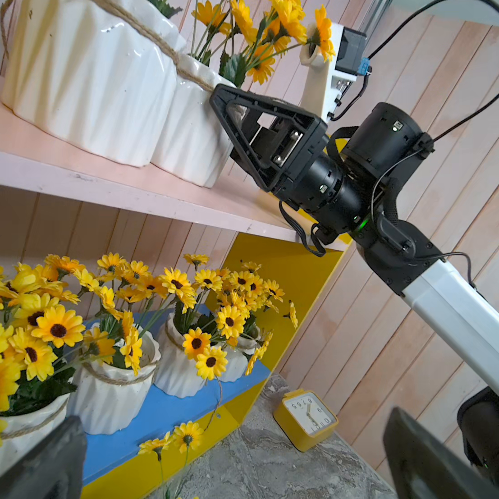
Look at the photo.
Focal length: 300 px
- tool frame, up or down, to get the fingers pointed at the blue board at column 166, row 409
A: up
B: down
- B
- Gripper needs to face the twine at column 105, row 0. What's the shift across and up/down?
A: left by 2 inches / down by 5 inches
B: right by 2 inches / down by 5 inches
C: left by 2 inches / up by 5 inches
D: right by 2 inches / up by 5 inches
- C
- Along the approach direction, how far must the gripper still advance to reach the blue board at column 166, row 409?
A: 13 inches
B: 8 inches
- B
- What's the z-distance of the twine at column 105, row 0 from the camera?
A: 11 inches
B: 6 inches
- B
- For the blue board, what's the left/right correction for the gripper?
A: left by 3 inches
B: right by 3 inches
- A
